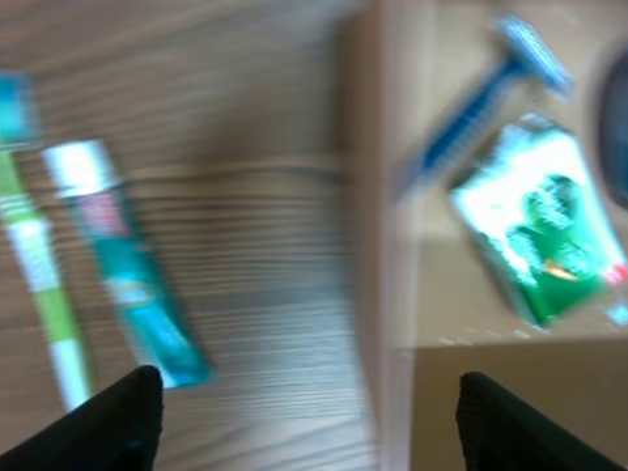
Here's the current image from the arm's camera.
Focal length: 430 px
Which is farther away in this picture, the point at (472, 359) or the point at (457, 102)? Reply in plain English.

The point at (472, 359), I'd say.

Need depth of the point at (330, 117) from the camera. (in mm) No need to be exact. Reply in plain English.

That's 206 mm.

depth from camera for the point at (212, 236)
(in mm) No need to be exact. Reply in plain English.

It's roughly 224 mm from the lens.

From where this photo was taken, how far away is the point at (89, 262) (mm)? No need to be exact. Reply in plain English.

About 228 mm.

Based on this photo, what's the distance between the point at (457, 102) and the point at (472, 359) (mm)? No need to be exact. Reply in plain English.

141 mm or so.

